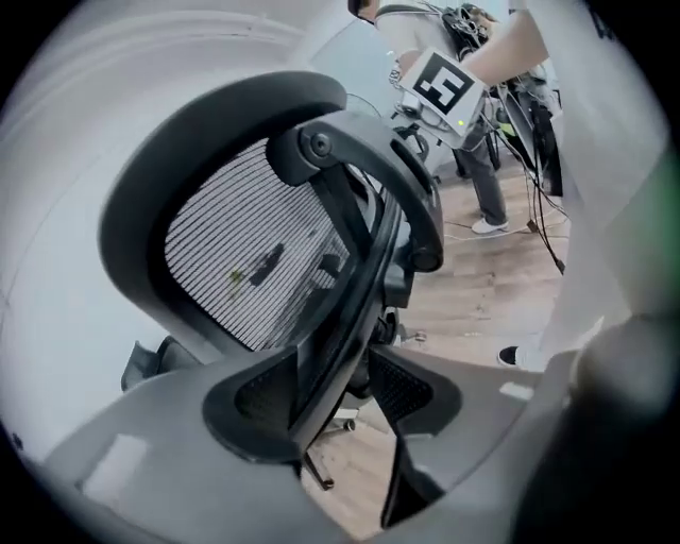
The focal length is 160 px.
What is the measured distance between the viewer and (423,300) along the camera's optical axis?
105.5cm

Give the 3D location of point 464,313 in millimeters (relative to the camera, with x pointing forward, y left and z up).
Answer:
(808, -767, -268)

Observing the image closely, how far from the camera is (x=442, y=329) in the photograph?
0.847 m

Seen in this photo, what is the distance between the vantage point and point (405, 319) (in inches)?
41.55

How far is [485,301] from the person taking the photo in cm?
76.0

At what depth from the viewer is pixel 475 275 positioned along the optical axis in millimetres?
887

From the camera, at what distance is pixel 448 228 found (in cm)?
126.6

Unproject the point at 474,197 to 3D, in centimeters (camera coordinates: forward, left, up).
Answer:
(125.0, -137.3, 73.7)

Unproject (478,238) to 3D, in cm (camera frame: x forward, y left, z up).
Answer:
(100.9, -109.8, 24.6)

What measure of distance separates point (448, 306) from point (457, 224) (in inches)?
31.80

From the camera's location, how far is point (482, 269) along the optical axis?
0.871 meters

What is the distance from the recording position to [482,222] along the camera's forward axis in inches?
39.64

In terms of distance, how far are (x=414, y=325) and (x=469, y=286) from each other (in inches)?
17.69

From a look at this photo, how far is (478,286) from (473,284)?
38mm

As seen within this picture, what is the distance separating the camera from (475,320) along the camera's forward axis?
74.5 centimetres
